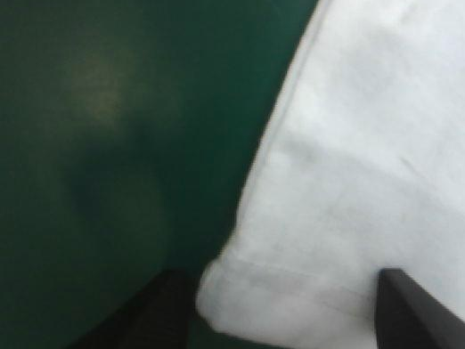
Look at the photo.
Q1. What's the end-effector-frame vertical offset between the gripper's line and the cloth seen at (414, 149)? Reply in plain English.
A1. 4.3 centimeters up in the tool frame.

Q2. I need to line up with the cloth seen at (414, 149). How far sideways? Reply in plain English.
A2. My estimate is 3.0 centimeters to the right.

